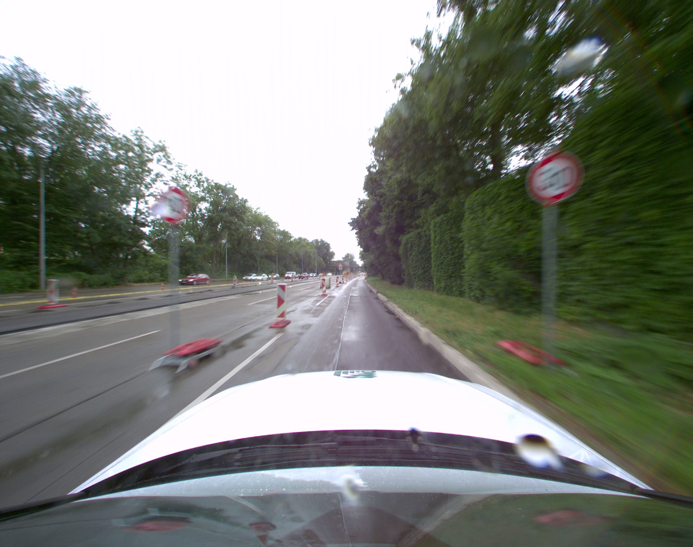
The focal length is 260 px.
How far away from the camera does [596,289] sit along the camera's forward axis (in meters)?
5.11

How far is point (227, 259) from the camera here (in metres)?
59.0

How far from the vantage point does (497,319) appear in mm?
6387

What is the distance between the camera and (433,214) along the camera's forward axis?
16.1 metres

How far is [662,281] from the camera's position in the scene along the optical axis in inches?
167

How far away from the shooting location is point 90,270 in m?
27.5

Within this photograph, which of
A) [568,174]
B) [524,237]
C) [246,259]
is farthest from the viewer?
[246,259]

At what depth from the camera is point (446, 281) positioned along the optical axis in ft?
45.4

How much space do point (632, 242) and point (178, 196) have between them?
776 cm

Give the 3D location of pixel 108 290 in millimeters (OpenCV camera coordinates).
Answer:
(-20348, 1581, 21690)

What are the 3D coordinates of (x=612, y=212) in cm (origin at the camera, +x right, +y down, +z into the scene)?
(473, -107, 468)

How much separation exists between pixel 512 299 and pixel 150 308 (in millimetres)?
14321

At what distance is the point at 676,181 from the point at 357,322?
22.5ft

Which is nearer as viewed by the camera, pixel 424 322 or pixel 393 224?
pixel 424 322

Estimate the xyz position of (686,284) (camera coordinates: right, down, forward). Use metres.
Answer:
(5.15, 0.19, 3.98)

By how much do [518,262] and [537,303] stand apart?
1.81 m

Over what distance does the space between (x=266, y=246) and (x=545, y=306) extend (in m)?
64.4

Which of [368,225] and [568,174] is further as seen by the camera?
[368,225]

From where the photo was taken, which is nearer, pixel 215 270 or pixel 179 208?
pixel 179 208

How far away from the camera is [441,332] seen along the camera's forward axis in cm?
559

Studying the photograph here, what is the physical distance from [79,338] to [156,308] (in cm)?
615

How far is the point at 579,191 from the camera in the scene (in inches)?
215

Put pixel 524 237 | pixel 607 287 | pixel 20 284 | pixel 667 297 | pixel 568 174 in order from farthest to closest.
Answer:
pixel 20 284 → pixel 524 237 → pixel 607 287 → pixel 667 297 → pixel 568 174
